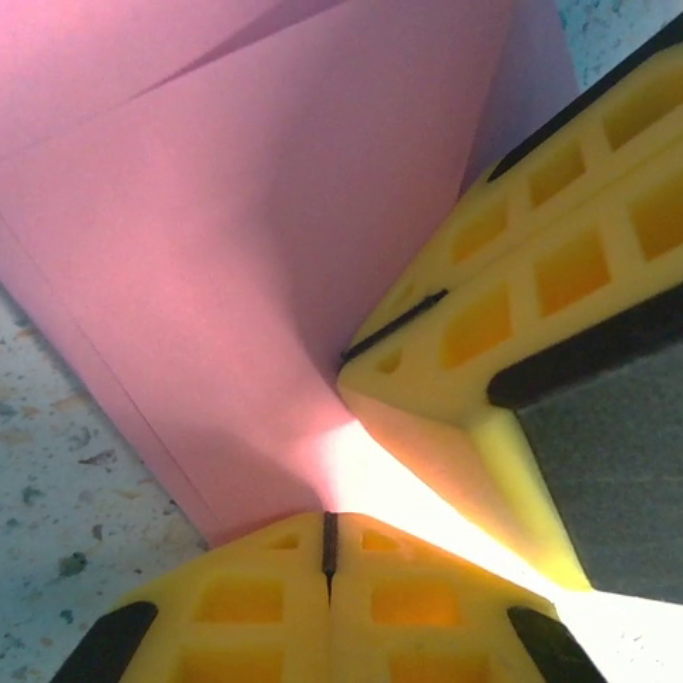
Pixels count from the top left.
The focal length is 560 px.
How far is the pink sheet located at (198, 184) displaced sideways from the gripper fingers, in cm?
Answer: left: 1.8 cm
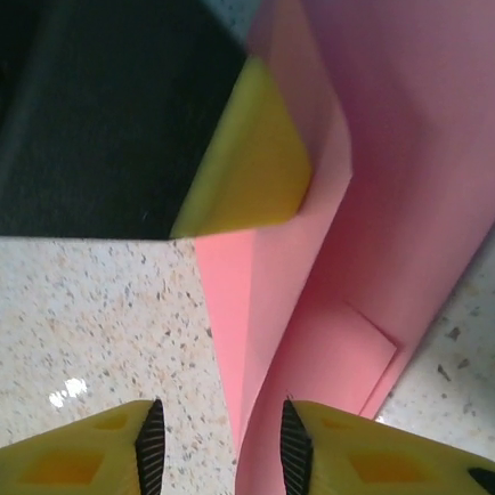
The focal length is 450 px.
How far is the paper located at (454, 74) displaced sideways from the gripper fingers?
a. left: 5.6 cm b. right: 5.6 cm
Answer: b
